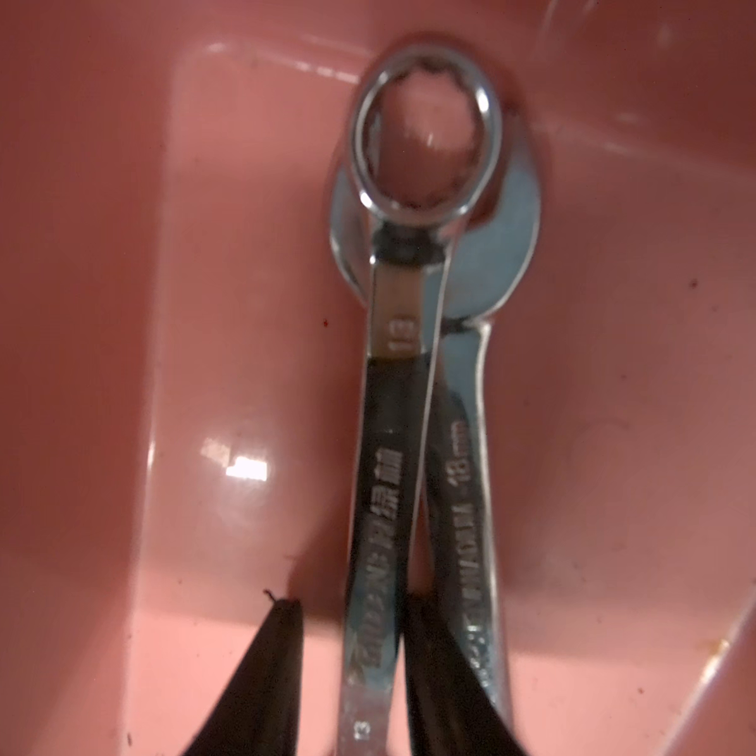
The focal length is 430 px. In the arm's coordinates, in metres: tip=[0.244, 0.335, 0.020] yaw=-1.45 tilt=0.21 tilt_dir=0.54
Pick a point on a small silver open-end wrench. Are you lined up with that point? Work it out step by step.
Small silver open-end wrench: pixel (408, 238)
Going straight down, the gripper lands at: (357, 620)
Error right in the image: about 0.008 m
Error up in the image: about 0.077 m
Image right, in the arm's axes = (cos(yaw), sin(yaw)) = (cos(-1.45), sin(-1.45)) = (0.121, -0.993)
Image up, in the arm's axes = (-sin(yaw), cos(yaw)) = (0.993, 0.121)
Move = error right * image right + error up * image up = 0.008 * (0.121, -0.993) + 0.077 * (0.993, 0.121) = (0.077, 0.001) m
Goal = tip + move = (0.244, 0.335) + (0.077, 0.001) = (0.321, 0.336) m
Length of the move = sqrt(0.077^2 + 0.001^2) = 0.077 m
Lined up (within 0.02 m)? 0.077 >= 0.02, so no
